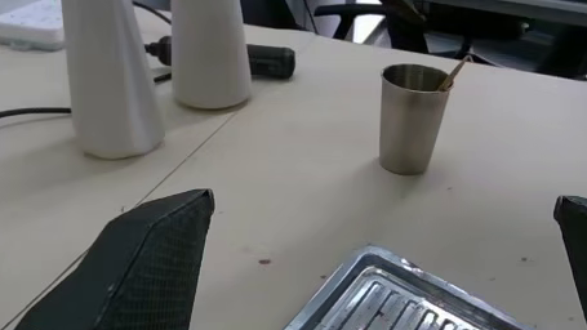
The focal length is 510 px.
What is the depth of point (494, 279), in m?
0.340
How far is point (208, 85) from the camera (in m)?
0.513
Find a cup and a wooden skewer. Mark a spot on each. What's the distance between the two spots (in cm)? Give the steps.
Cup: at (412, 110), depth ≈ 40.8 cm
Wooden skewer: at (447, 84), depth ≈ 41.5 cm
Offset across the image ≈ 3.7 cm
Depth offset = 41.5 - 40.8 = 0.7 cm
Straight-line distance = √(offset across the image² + depth offset²) = √(3.7² + 0.7²) = 3.8 cm
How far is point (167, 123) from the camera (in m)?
0.506
